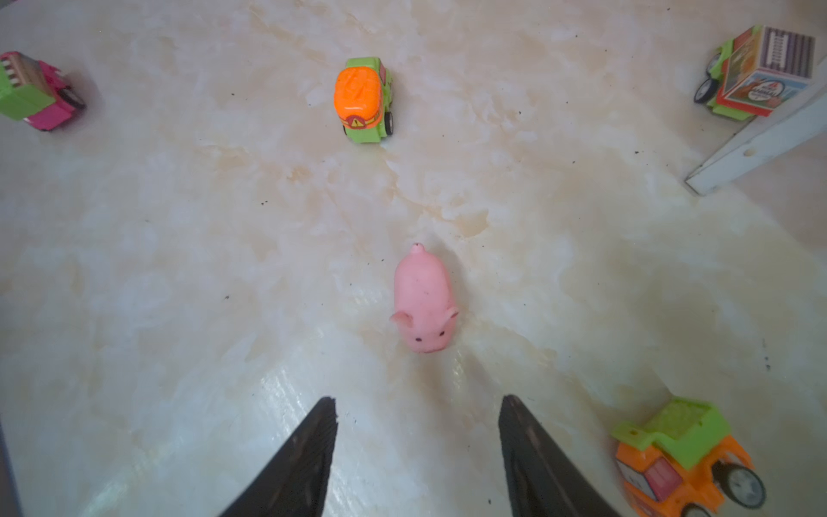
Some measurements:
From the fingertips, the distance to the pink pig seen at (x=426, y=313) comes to 48 mm.
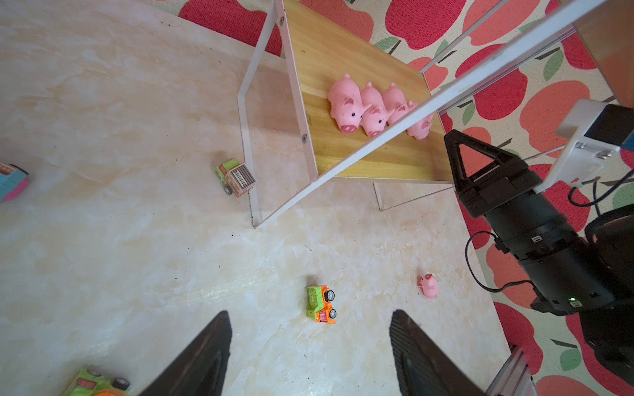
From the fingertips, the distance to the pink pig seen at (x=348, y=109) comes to 164 mm.
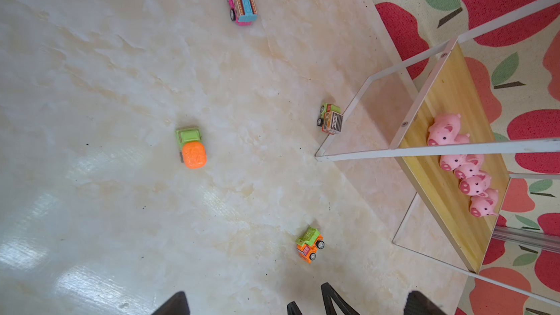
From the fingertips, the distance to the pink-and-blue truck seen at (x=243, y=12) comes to 322 mm.
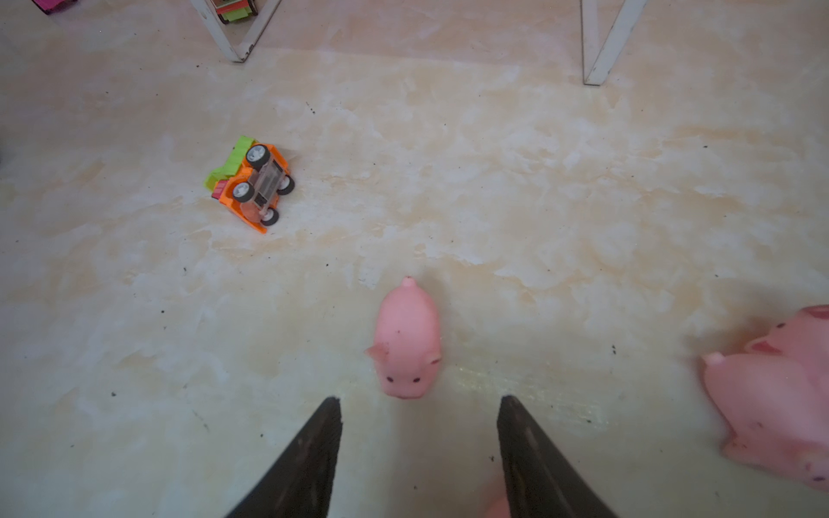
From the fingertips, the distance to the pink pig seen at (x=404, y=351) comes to 33 mm.
